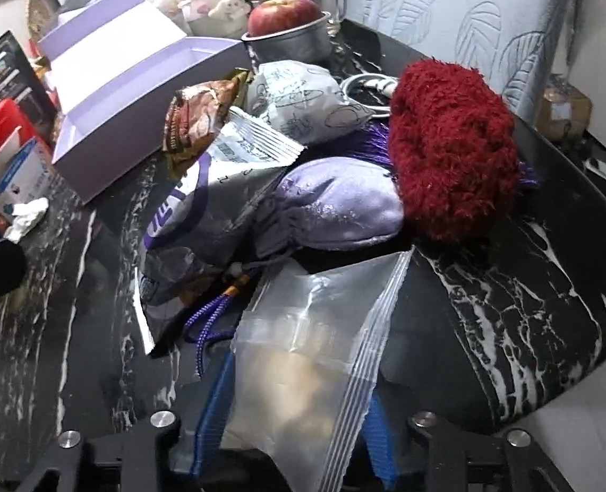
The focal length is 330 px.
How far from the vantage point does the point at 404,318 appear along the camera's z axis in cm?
13.3

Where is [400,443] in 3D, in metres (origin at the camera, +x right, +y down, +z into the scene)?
(0.024, 0.048, 0.067)

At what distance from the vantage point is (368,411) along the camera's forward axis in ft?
0.29

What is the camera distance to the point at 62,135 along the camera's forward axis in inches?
12.12

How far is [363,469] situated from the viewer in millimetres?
101

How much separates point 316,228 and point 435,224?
2.08 inches

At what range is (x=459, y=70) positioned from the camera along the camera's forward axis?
138 mm

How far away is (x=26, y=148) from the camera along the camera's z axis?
1.031 ft

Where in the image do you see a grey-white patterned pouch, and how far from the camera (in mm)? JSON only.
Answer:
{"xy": [301, 103], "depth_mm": 187}

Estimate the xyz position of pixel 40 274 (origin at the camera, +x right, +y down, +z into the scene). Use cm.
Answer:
(-24.4, 2.1, 23.2)

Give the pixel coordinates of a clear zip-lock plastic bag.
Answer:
[322, 358]

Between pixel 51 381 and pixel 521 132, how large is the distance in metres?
0.37

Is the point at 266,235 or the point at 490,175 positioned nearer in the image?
the point at 490,175

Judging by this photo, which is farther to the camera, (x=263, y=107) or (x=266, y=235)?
(x=263, y=107)

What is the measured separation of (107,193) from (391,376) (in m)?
0.29

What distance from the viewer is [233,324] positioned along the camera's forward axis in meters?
0.15

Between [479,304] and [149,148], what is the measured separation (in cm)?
30.3

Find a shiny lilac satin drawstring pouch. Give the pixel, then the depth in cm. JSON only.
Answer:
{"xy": [343, 209], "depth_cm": 14.2}

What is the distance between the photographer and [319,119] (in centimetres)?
19.3

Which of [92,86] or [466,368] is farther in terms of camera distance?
[92,86]
